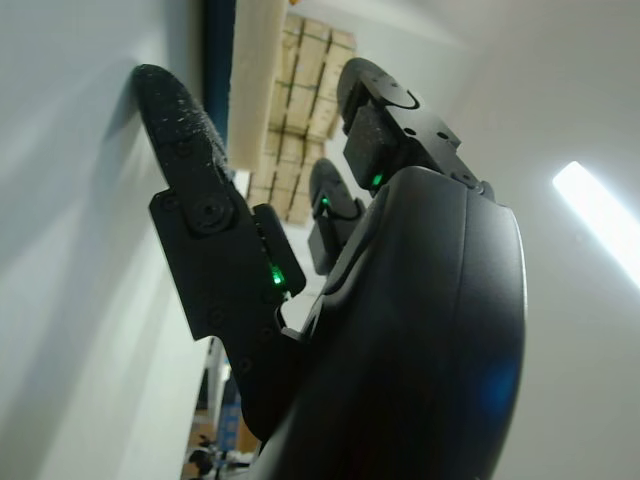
How far is the spot at (204, 326) from me, looking through this camera, in cm? Round it.
Answer: 7 cm.
In this picture, how far from the camera is the spot at (249, 399), in cm? Round it.
Answer: 7 cm.
For this image, determine the depth of the spot at (259, 418). (Unit: cm) Round it.
Answer: 7 cm.
How far does the spot at (270, 411) lie from the point of view of this shot, in cm? Round it.
Answer: 7 cm.
In the actual world, the spot at (204, 326) is how far from the spot at (249, 399), in cm? Round it.
Answer: 2 cm.
